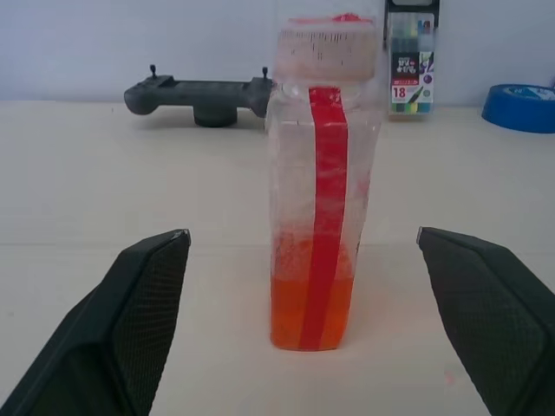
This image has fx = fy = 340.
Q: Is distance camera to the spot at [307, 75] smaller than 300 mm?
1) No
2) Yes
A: 2)
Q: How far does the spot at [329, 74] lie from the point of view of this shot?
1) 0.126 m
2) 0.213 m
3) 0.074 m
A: 1)
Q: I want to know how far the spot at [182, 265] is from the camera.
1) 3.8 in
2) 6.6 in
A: 1)
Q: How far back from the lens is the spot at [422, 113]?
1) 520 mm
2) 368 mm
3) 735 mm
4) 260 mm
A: 1)
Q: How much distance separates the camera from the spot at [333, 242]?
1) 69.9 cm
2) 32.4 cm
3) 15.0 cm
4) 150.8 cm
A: 3)
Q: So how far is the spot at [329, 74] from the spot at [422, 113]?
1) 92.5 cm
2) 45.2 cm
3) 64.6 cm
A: 2)
